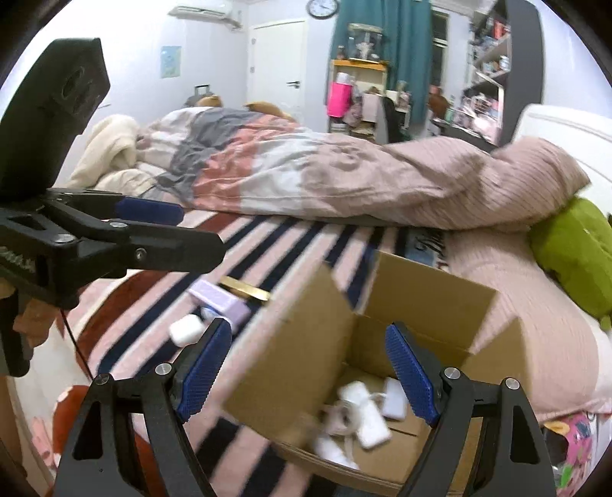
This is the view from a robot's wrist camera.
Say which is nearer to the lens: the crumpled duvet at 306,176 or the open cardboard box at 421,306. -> open cardboard box
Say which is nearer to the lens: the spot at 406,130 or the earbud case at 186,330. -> earbud case at 186,330
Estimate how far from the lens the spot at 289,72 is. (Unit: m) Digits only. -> 2.372
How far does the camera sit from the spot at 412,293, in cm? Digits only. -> 20.3
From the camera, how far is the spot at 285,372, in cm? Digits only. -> 15.3
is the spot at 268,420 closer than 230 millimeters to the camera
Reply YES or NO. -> YES.
